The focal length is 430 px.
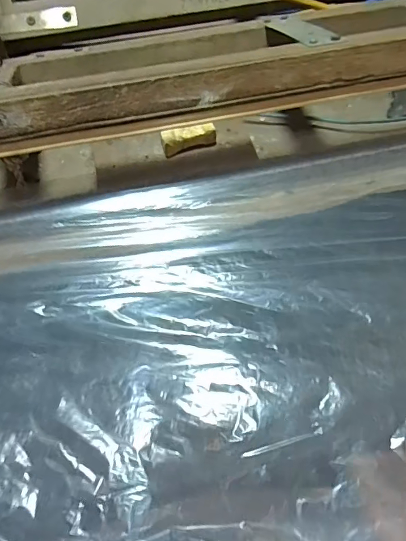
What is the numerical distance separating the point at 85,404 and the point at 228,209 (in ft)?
0.632

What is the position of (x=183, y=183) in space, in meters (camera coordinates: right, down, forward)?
(-0.017, -0.077, 0.384)

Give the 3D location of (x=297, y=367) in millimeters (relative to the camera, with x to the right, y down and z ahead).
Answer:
(68, 69, 309)

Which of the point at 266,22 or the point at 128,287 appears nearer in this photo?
the point at 128,287

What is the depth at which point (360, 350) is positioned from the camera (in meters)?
0.327

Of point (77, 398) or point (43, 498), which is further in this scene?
point (77, 398)

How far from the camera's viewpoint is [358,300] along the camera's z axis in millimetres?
344

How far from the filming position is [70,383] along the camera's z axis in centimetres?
31.6

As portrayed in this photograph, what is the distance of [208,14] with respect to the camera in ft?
1.466

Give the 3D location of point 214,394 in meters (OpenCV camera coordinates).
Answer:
(0.008, 0.086, 0.298)

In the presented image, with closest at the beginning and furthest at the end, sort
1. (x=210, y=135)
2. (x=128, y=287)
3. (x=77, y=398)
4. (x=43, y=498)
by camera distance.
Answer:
(x=43, y=498) → (x=77, y=398) → (x=128, y=287) → (x=210, y=135)

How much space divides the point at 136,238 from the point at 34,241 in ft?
0.286

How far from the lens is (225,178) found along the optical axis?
381mm

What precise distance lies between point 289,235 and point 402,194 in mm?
115

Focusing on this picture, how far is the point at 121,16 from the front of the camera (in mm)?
434

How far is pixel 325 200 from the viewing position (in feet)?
1.315

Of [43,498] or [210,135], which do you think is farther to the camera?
[210,135]

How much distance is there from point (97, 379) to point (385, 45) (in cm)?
31.9

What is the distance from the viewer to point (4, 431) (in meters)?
0.299

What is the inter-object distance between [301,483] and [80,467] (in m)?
0.145

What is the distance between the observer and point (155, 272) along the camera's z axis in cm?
34.9

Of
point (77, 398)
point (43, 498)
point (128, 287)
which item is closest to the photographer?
point (43, 498)

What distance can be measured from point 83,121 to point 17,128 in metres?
0.044
